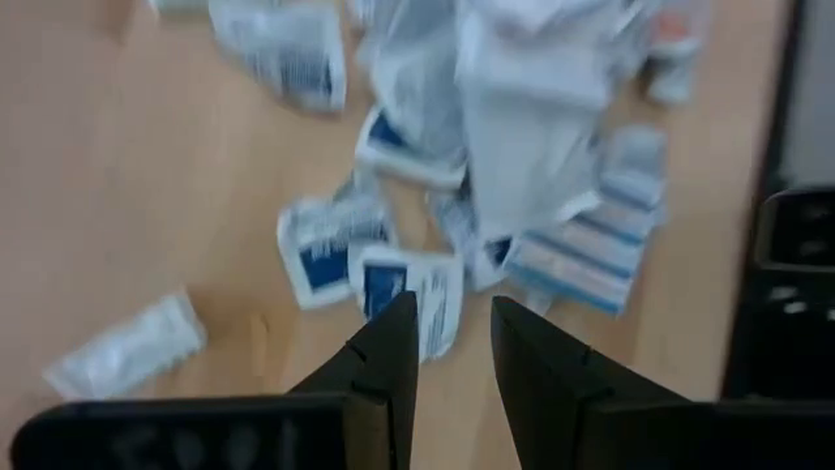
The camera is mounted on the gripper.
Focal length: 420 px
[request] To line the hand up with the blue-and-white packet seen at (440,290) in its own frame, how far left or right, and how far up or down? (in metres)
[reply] left 0.002 / down 0.027
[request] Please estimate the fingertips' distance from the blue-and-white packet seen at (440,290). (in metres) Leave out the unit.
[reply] 0.071
